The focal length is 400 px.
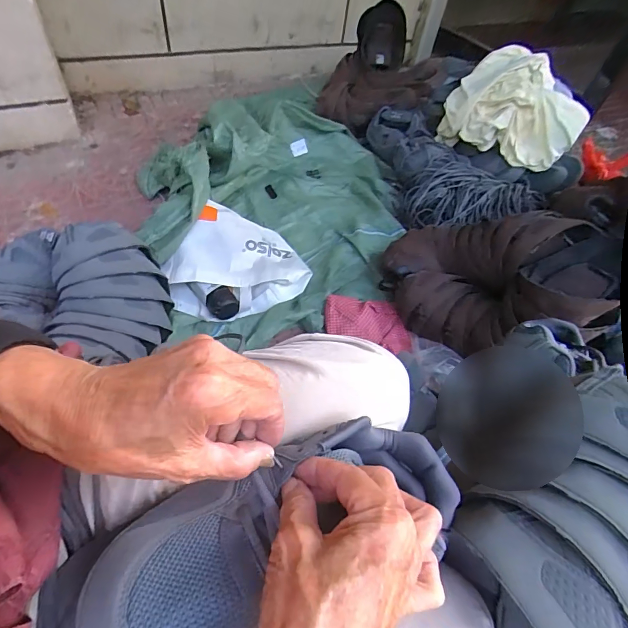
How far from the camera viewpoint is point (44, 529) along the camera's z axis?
24.0 centimetres

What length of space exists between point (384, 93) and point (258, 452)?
4.206 ft

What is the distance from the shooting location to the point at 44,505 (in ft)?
0.810

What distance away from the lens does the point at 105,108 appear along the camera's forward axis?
115.9 cm

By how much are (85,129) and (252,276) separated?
2.272ft

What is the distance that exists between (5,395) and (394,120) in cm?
123.6

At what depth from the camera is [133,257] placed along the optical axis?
67.6 cm

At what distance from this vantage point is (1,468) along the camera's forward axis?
248 mm

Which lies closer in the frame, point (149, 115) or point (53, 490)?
point (53, 490)

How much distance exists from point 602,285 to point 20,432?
2.762 feet

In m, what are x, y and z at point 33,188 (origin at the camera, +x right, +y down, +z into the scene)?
(-0.670, -0.301, 0.962)

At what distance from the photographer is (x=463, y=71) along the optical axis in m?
1.283

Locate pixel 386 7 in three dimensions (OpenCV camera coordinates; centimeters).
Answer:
(21.6, -91.8, 120.8)

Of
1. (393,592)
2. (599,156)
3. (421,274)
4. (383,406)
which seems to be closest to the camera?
(393,592)

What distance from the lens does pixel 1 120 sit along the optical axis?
36.54 inches

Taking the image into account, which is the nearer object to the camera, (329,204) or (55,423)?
(55,423)

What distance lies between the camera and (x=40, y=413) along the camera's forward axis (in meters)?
0.204

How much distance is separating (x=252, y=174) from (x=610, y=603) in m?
1.073

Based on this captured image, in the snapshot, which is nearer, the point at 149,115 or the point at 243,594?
the point at 243,594

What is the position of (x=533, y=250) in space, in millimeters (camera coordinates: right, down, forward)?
(417, -121, 765)

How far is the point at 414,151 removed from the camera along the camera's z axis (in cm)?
112.7

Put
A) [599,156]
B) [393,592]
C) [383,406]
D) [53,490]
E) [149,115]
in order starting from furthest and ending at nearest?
[599,156] → [149,115] → [383,406] → [53,490] → [393,592]

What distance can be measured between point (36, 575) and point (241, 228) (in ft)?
2.464
